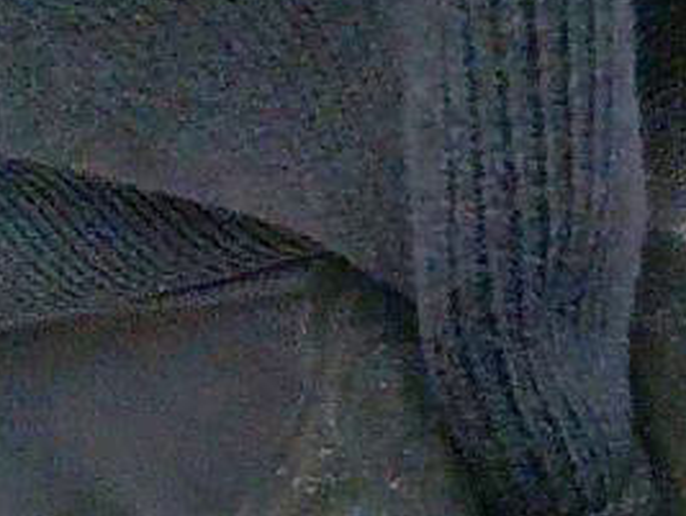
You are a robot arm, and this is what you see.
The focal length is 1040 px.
From where this photo was taken, how far away is pixel (34, 88)? Answer in m. Number only.
Answer: 0.071
Who's farther from the camera here, pixel (101, 163) or pixel (502, 129)?
Answer: pixel (101, 163)
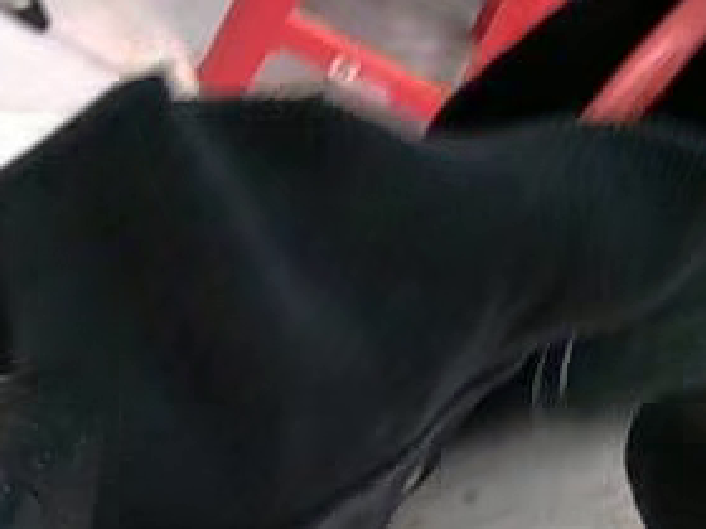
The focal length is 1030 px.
From where this photo was taken, how far away is pixel (371, 69)? Answer in m. Number only.
Answer: 1.060
Who's farther from the camera here, pixel (13, 512) or pixel (187, 28)?
Answer: pixel (187, 28)
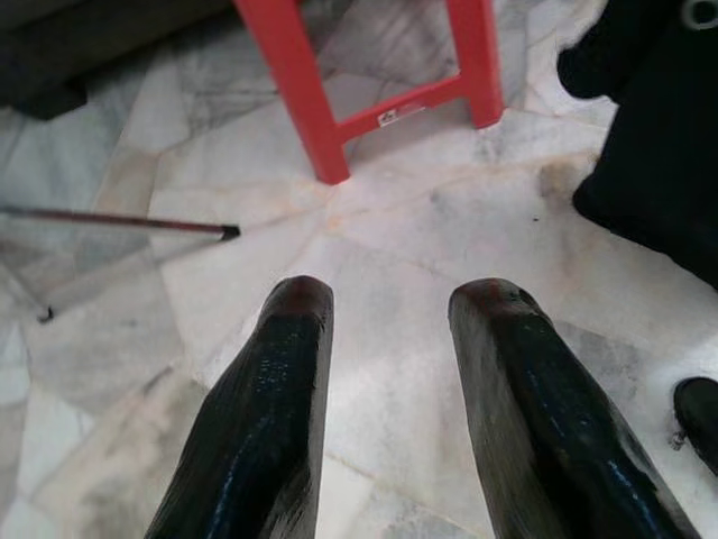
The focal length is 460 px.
From where this photo was taken, how far away is pixel (674, 353)? Answer in m. Number only.
Answer: 0.590
Who's farther from the camera here, pixel (574, 334) or pixel (425, 200)?
Answer: pixel (425, 200)
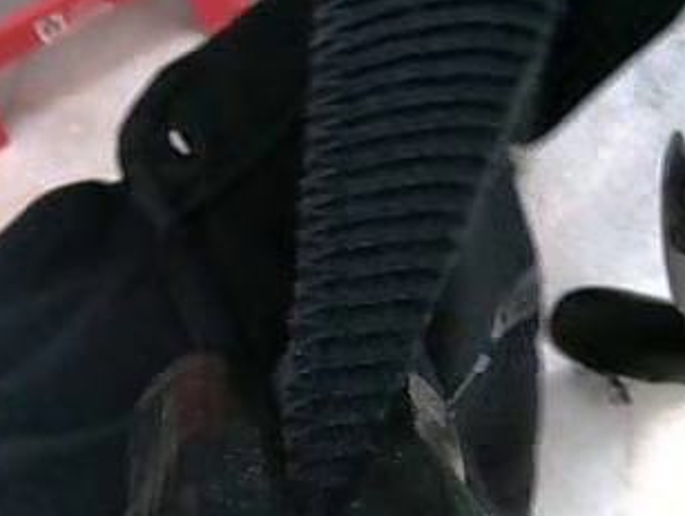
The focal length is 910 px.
From where this photo was taken, how far away is pixel (362, 392)? Answer in m. Number only.
Answer: 0.067
Who's farther from the camera here, pixel (364, 476) or pixel (579, 347)?
Answer: pixel (579, 347)
